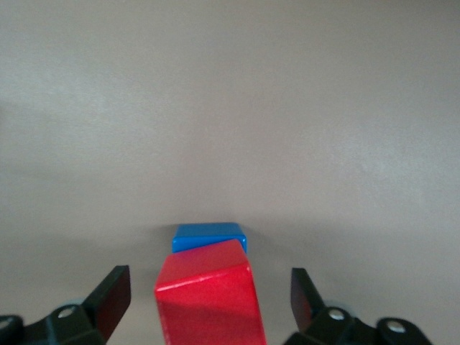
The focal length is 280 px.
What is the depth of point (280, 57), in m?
0.23
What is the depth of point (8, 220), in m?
0.22
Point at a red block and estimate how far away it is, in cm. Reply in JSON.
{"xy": [205, 290], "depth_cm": 13.8}
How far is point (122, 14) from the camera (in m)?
0.22
